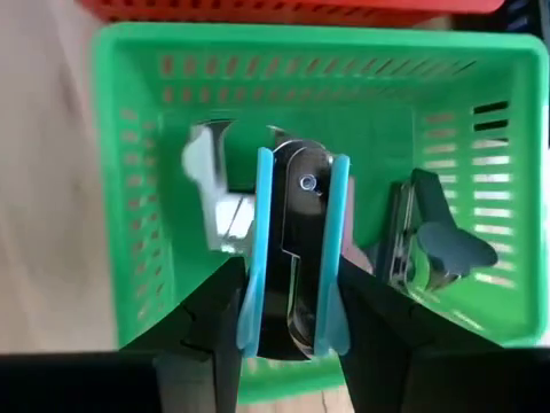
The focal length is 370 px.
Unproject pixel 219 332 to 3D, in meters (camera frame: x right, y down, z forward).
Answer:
(-0.010, 0.022, 0.065)

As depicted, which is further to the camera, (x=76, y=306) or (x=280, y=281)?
(x=76, y=306)

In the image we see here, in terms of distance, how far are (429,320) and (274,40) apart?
8.9 centimetres

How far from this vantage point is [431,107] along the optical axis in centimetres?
17.7

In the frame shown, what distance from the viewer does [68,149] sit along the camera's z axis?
151 millimetres

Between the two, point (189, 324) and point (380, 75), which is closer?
point (189, 324)

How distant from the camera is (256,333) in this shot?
3.56 inches

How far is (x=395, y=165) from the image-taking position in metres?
0.184

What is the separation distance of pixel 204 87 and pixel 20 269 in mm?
107

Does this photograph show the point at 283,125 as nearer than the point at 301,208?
No

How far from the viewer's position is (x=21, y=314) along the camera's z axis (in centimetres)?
14.9

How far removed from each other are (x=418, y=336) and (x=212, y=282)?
0.045 metres

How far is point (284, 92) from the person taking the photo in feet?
0.504

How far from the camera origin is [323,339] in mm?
94

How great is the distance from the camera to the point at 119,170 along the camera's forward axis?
10.6cm

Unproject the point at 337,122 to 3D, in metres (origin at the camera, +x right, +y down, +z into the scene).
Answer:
(0.029, -0.039, 0.176)

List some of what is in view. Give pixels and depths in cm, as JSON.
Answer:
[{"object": "teal-handled staple remover", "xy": [296, 230], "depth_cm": 9.3}, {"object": "green basket", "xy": [139, 184], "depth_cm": 12.4}]

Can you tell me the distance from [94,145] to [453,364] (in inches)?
5.96
